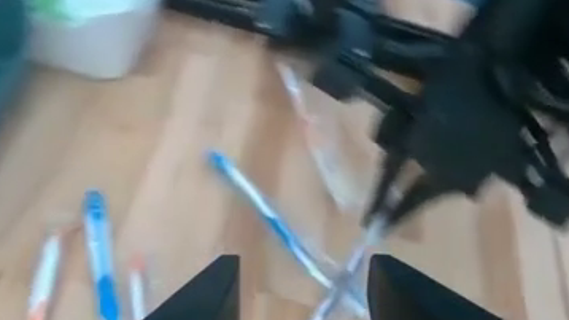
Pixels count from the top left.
| lens-to-toothbrush near [94, 217] distance | 387 millimetres |
| side shift to align with the toothbrush near [94, 217] | Left 140 millimetres |
